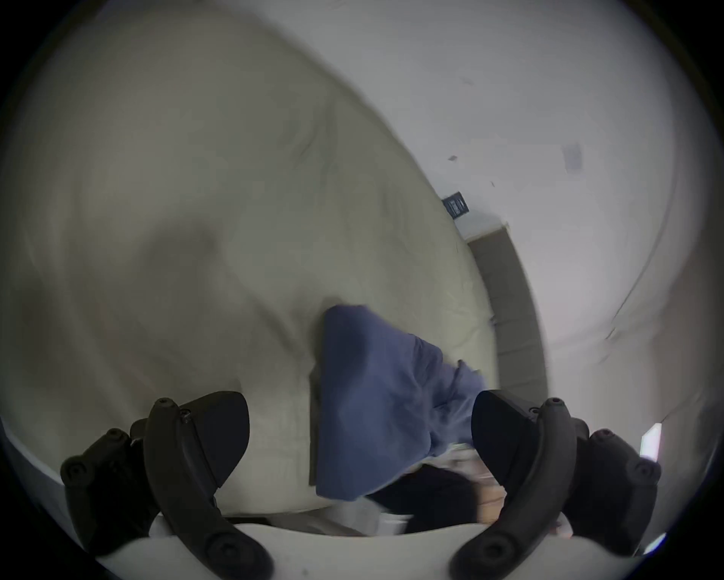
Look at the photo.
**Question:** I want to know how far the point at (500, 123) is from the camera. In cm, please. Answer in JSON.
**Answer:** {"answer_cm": 71.7}

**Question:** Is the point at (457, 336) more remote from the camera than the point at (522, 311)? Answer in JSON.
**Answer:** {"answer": false}

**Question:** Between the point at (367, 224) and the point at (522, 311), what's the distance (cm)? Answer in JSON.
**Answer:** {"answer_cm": 108.6}

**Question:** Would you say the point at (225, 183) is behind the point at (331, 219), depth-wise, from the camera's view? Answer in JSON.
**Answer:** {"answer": false}

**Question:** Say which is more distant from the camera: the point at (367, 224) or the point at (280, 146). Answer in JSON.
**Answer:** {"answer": "point at (367, 224)"}

